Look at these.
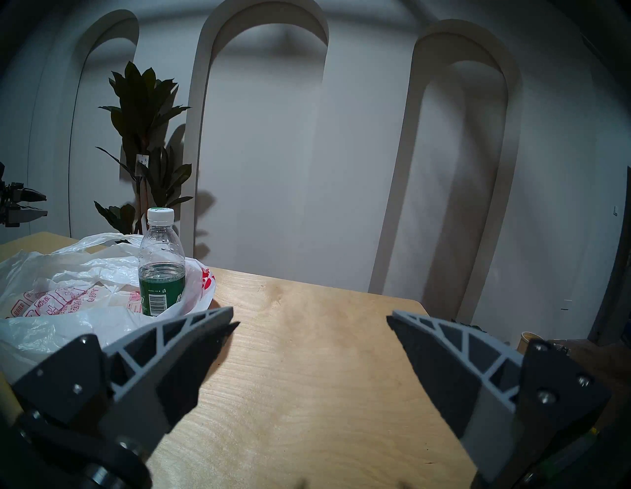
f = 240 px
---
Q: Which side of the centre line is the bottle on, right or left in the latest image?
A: Left.
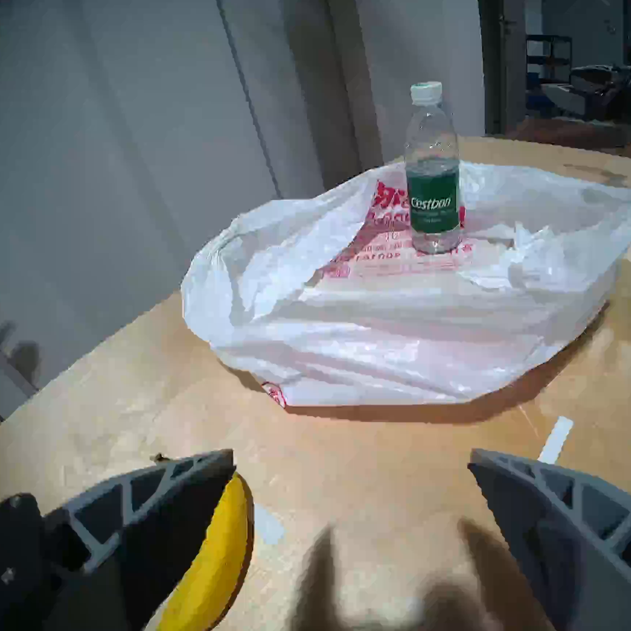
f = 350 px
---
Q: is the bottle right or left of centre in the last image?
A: Right.
